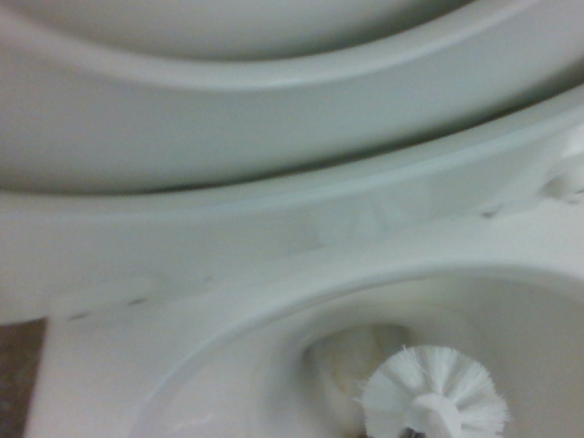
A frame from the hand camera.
Check whether the distance from the camera to point [513, 45] is below 9.8 in.
Answer:
Yes
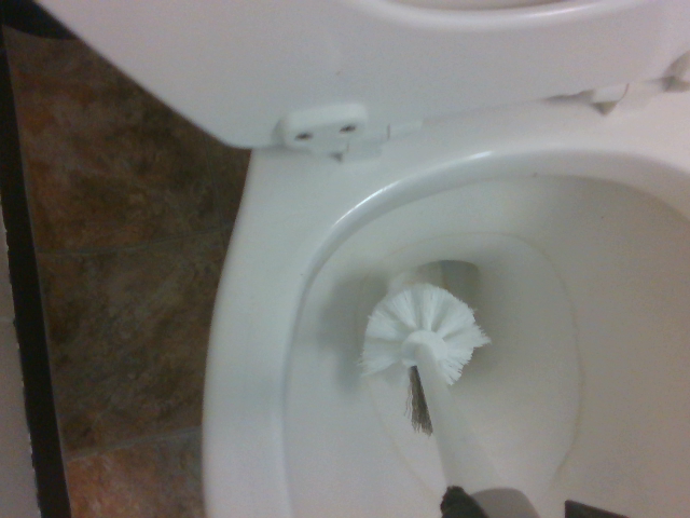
Check whether the distance from the camera to point [552, 266] is below 13 in.
Answer:
No
